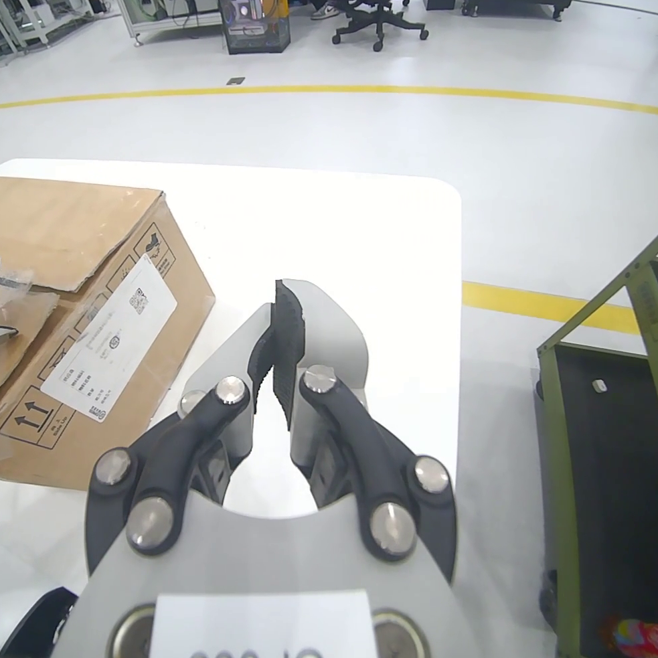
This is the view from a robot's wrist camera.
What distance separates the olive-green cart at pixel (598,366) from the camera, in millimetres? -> 732 millimetres
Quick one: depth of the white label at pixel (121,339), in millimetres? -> 271 millimetres
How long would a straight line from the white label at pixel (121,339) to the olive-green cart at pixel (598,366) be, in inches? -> 40.5 inches
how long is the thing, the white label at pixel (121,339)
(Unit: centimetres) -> 12.8 centimetres
